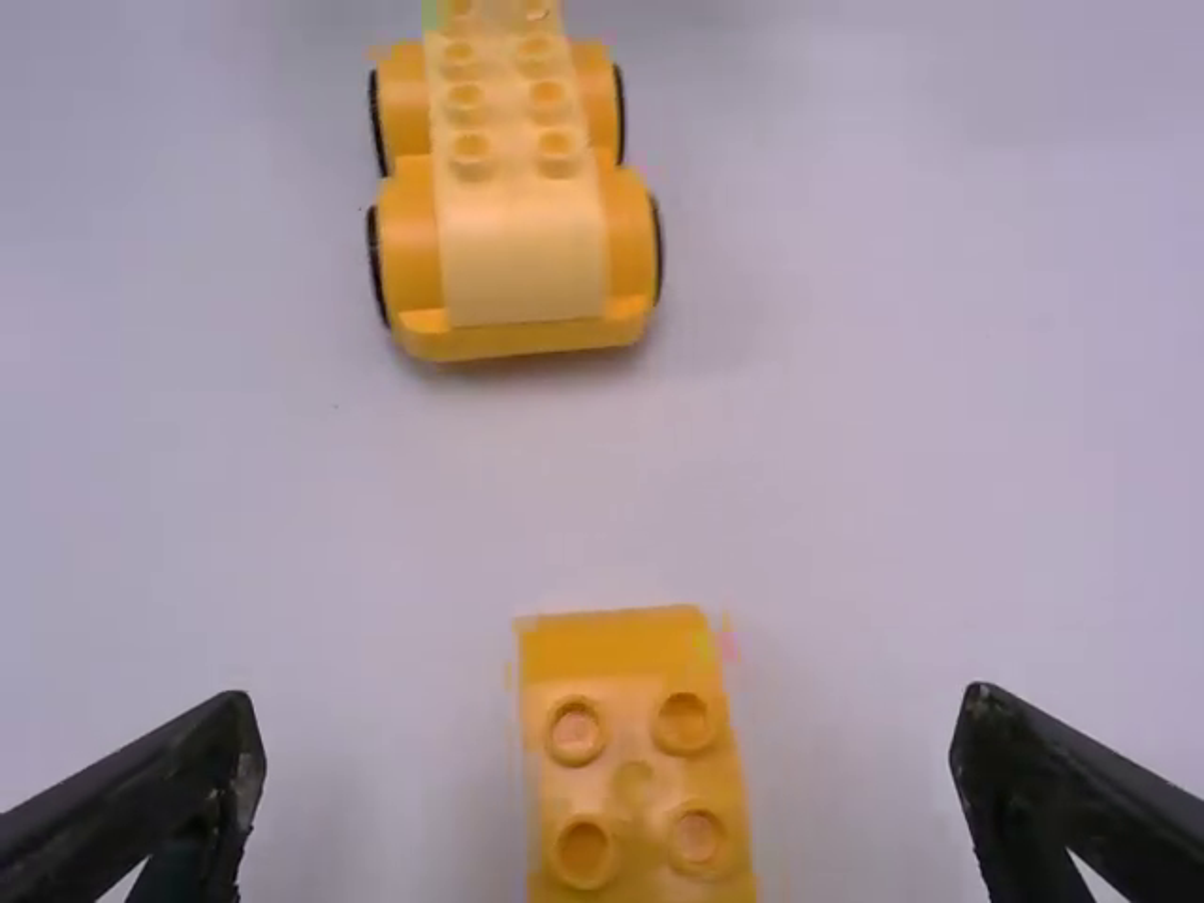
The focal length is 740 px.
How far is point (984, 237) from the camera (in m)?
0.201
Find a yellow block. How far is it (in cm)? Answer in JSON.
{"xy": [629, 742], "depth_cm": 10.4}
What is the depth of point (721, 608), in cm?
14.3
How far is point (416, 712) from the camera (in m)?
0.130
